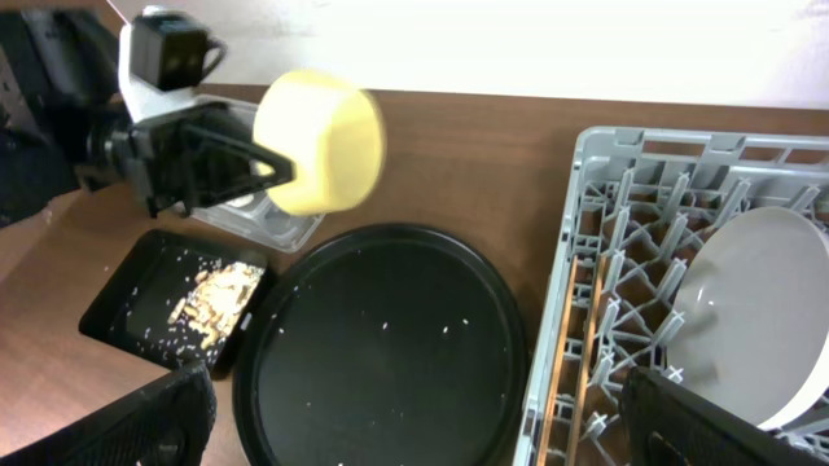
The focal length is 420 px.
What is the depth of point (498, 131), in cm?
67.4
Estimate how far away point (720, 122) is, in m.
0.579
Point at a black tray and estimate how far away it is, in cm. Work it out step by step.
Position in the image: (148, 285)
Opposite edges: (152, 362), (201, 239)
Span in pixels = √((201 − 152)² + (362 − 239)²) = 132 px
True span ≈ 19.7 cm
Distance from the camera = focal length × true span / span in pixels = 420 × 19.7 / 132 = 62.7 cm
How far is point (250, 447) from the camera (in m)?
0.484
